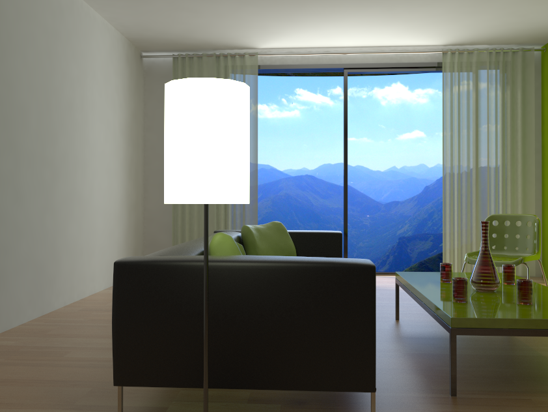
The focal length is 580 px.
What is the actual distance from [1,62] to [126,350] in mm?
2443

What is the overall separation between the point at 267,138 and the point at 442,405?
35.3ft

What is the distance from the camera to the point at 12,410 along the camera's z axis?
2.37m

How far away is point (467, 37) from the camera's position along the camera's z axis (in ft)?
20.5

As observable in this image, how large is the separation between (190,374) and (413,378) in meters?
1.18

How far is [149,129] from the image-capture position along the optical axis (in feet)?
22.7

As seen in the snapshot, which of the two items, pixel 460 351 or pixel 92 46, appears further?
pixel 92 46

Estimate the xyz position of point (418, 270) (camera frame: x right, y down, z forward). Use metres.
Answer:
(3.17, 1.42, 12.69)

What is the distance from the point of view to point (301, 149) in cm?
1296

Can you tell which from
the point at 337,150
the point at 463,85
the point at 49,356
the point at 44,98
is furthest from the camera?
the point at 337,150

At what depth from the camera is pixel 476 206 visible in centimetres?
654

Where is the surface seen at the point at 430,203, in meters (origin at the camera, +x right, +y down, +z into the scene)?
(3.41, -0.06, 12.60)

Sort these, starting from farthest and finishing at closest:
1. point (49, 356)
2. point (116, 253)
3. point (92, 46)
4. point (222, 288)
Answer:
point (116, 253)
point (92, 46)
point (49, 356)
point (222, 288)

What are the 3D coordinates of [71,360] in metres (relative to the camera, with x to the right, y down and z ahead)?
(-1.09, 0.83, 3.11)

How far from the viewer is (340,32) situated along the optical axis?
238 inches

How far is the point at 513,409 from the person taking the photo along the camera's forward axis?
2.40m

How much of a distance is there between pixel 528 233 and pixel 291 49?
343 cm

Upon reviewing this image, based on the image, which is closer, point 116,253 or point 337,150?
point 116,253

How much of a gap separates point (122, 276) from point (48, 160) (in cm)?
255

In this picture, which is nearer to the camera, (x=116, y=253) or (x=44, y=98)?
(x=44, y=98)

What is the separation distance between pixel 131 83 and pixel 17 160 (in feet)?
8.93

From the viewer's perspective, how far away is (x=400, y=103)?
41.9 feet

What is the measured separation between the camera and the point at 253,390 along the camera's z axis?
263 centimetres
